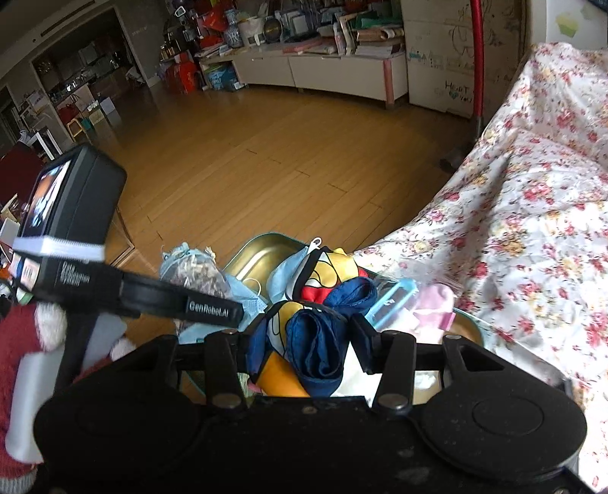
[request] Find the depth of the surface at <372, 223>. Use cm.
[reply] approx. 90cm
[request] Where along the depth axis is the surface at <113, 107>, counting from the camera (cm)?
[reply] approx. 357cm
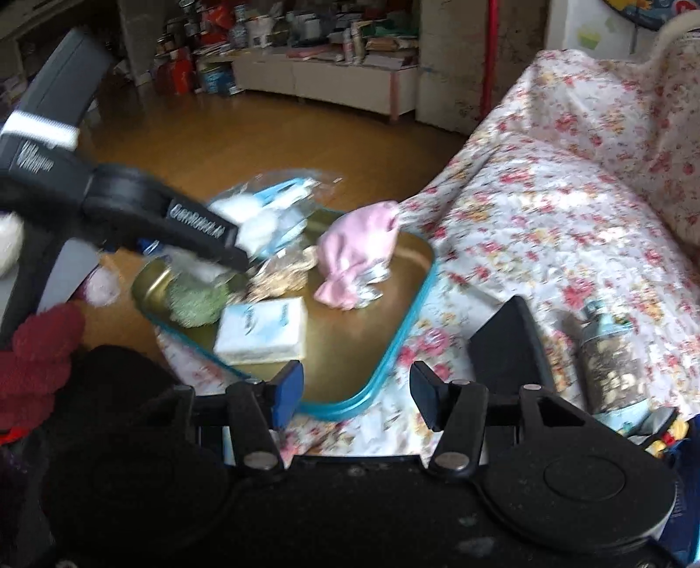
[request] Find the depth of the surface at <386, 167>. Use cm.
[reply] approx. 123cm
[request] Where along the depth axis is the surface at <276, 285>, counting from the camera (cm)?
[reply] approx. 31cm
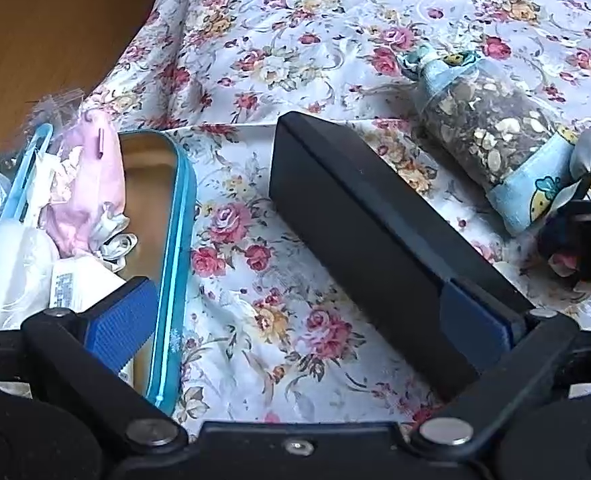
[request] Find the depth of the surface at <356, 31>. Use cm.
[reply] approx. 37cm
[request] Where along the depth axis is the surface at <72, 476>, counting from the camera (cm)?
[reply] approx. 5cm
